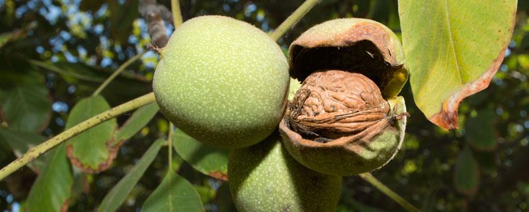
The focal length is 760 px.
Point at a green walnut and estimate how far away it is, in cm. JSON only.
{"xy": [346, 98], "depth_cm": 30.4}
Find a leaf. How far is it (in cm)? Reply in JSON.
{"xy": [93, 138], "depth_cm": 42.5}
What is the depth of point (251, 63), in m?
0.31
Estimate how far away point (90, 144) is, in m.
0.42
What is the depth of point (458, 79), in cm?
28.3
